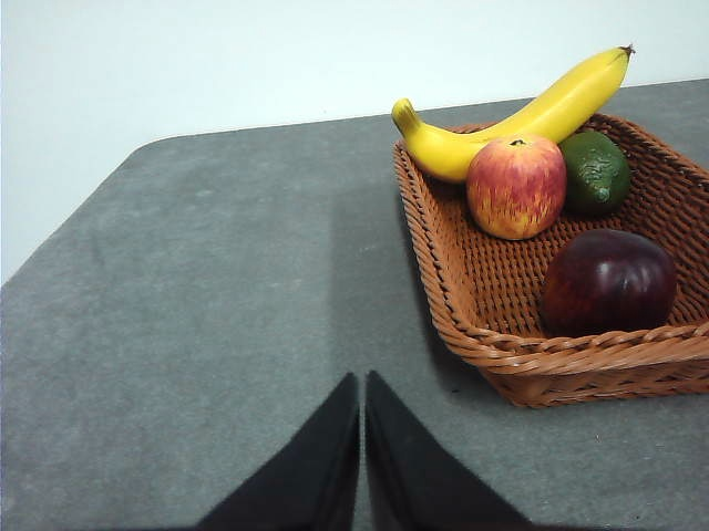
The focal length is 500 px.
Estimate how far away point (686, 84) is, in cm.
68.9
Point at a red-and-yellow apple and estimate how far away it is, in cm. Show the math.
Pixel: (515, 185)
Endpoints: (516, 135), (516, 239)
Apparent size = 239 - 135 = 104 px
Actual size ≈ 7.3 cm
Depth = focal length × actual size / apparent size = 500 × 7.3 / 104 = 35.1 cm
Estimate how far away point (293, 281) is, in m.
0.374
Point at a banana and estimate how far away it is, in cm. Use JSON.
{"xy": [441, 152], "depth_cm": 38.7}
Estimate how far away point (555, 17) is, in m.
0.649
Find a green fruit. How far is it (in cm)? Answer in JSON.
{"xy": [596, 165], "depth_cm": 35.8}
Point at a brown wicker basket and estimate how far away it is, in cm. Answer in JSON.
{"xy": [481, 279], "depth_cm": 33.6}
